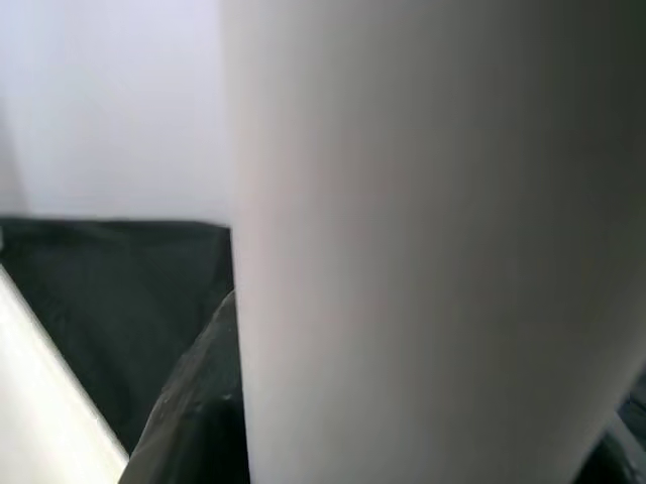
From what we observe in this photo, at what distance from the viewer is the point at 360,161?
5.5 centimetres

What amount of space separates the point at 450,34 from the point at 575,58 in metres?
0.015

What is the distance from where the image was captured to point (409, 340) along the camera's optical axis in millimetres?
57

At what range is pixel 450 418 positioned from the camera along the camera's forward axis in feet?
0.197

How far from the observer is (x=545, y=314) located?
2.20 inches

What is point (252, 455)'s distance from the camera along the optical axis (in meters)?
0.065

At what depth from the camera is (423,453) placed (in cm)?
6.1

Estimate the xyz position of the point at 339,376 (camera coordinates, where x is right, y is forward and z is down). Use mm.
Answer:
(2, 61, 21)

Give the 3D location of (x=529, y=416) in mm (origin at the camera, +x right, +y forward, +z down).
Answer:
(31, 61, 27)

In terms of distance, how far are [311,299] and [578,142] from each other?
0.135 ft

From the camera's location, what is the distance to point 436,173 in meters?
0.053

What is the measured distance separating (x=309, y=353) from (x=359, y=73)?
4.1 centimetres

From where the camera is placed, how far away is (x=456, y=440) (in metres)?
0.061

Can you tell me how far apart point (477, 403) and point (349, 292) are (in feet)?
0.082

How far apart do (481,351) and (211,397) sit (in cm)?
4.1

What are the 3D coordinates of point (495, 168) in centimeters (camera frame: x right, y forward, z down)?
(2.2, 5.2, -0.9)

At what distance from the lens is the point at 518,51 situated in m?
0.049

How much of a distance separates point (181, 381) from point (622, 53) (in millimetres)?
75
